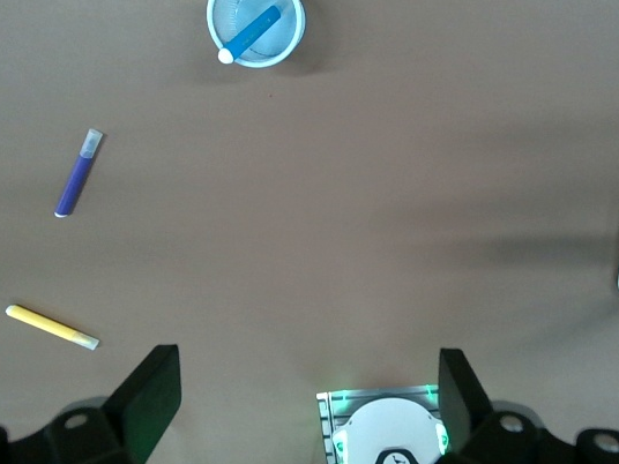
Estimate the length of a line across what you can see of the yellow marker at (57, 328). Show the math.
Actual span: about 13.2 cm
Edge pixels: (8, 308), (96, 345)
Span in the image = sqrt((96 - 8)^2 + (345 - 308)^2) = 95 px
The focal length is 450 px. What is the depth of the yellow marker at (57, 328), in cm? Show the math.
Distance from the camera = focal length * actual span / span in the image = 450 * 13.2 / 95 = 62.5 cm
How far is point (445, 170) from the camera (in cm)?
57.0
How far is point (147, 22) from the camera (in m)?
0.514
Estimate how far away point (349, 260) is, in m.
0.614
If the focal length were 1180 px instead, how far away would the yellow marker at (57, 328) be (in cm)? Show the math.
Distance from the camera = focal length * actual span / span in the image = 1180 * 13.2 / 95 = 164.0 cm
